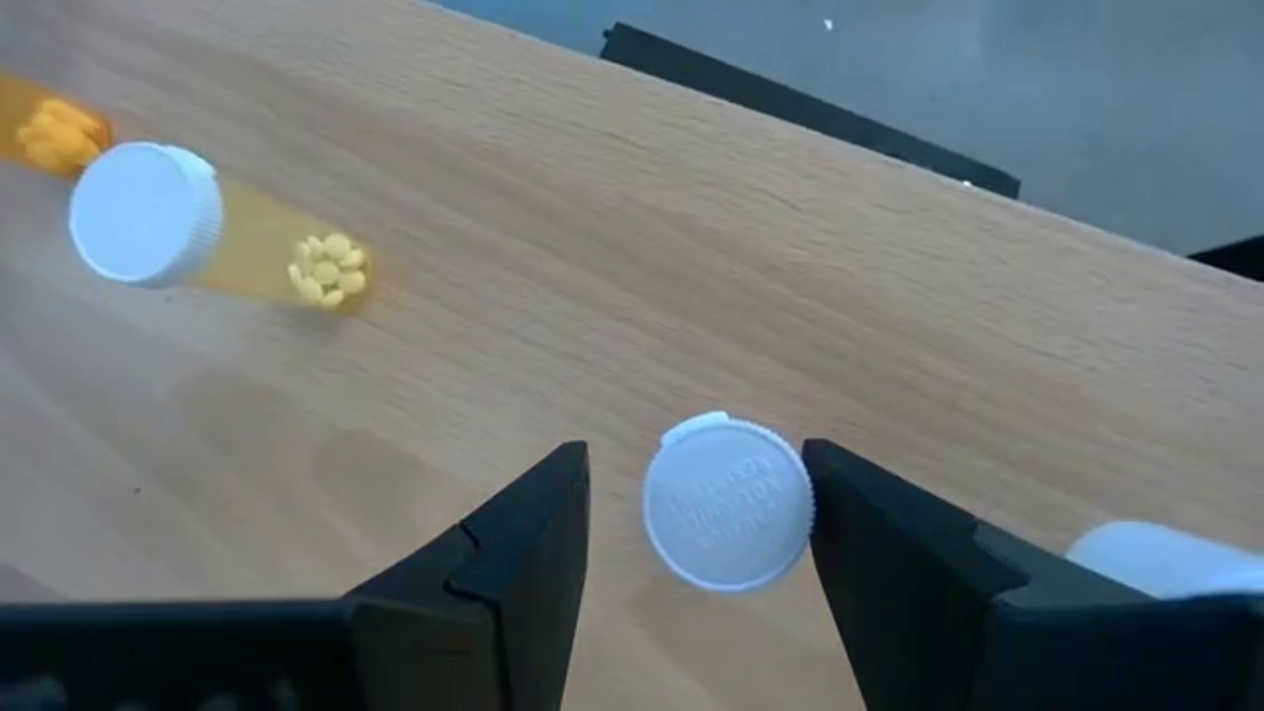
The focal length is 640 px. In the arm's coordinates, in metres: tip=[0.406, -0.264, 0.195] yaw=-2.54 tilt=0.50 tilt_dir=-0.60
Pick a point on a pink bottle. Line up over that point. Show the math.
Pink bottle: at (731, 502)
Spot straight below the gripper: (708, 465)
Error right in the image ≈ 0.004 m
Error up in the image ≈ -0.004 m
Image right, in the arm's axes = (cos(yaw), sin(yaw)) = (cos(-2.54), sin(-2.54)) = (-0.824, -0.566)
Image up, in the arm's axes = (-sin(yaw), cos(yaw)) = (0.566, -0.824)
Move = error right × image right + error up × image up = 0.004 × (-0.824, -0.566) + (-0.004) × (0.566, -0.824) = (-0.006, 0.001) m
New position = tip + move = (0.406, -0.264) + (-0.006, 0.001) = (0.400, -0.263) m
Length of the move = √((-0.006)² + 0.001²) = 0.006 m
Already lined up (within 0.02 m)? 0.006 < 0.02, so yes
